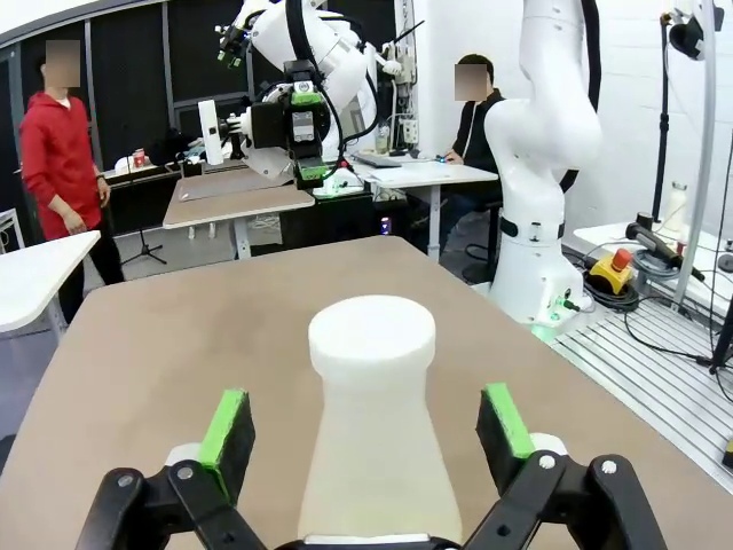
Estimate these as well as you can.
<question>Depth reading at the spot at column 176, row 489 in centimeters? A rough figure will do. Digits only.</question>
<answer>9</answer>
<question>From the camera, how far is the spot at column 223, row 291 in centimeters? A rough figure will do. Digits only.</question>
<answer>60</answer>
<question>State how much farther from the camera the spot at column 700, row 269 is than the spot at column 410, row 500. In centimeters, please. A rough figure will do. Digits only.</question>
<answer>61</answer>
